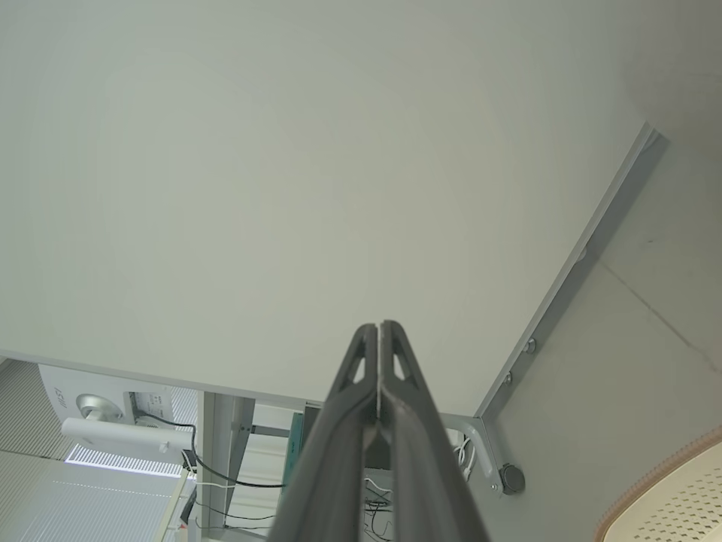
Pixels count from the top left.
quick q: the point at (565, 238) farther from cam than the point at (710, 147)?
yes
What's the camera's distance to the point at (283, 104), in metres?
0.590
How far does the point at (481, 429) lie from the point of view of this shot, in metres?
0.894
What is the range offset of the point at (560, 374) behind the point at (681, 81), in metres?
0.511
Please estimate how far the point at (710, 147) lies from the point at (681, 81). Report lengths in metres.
0.062
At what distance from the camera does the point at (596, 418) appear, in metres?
0.641
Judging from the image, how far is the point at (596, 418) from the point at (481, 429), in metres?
0.312
